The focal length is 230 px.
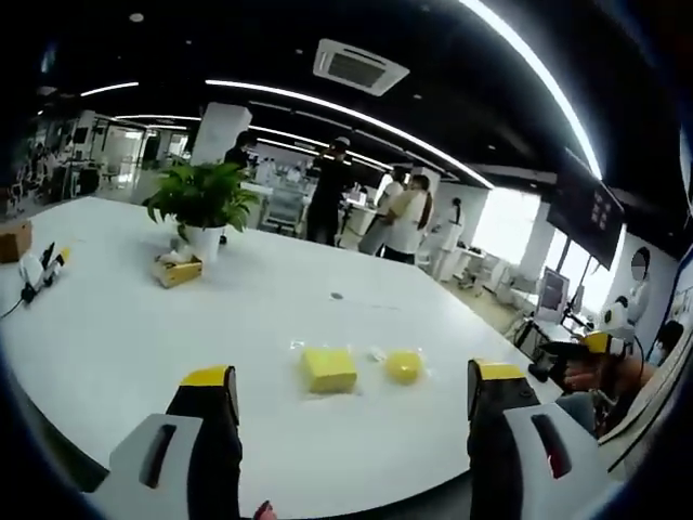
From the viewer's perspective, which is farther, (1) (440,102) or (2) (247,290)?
(1) (440,102)

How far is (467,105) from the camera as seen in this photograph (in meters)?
2.401

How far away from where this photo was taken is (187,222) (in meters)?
0.523

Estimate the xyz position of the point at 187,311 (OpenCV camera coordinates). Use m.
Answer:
(-0.361, 0.114, 0.405)

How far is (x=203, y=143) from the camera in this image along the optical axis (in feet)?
13.900

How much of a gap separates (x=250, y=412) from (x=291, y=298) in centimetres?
38.9

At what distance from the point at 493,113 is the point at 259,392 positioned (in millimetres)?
3689

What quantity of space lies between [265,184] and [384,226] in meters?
4.192

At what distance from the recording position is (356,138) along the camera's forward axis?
5871 mm

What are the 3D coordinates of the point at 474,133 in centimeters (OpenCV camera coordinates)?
(219.5, -223.2, 317.7)

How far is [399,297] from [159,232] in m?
1.034

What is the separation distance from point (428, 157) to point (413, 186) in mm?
4446

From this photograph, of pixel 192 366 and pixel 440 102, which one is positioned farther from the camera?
pixel 440 102

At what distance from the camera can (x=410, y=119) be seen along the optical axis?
3.631 metres

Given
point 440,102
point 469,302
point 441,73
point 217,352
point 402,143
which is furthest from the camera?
point 402,143

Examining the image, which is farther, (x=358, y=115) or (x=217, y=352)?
(x=358, y=115)

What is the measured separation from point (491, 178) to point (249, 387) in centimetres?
642.5

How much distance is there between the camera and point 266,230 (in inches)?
130.36

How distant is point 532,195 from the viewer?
13.442 ft

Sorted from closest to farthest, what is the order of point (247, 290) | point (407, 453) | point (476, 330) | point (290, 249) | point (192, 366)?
point (407, 453) < point (192, 366) < point (247, 290) < point (476, 330) < point (290, 249)

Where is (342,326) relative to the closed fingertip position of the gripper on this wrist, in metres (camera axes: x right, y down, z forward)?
(-0.019, 0.123, 0.456)

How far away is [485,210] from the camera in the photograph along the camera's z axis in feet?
17.610

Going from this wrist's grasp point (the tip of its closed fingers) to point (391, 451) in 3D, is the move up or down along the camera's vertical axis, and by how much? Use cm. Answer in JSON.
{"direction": "down", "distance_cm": 24.7}

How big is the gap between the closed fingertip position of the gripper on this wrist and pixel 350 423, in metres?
0.279

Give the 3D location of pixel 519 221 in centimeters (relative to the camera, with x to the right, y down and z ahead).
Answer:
(406.3, -92.7, 438.9)

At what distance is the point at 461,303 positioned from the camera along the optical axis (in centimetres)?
105.1

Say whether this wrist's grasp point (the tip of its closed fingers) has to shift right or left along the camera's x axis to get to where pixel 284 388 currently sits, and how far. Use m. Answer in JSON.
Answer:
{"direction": "left", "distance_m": 0.110}
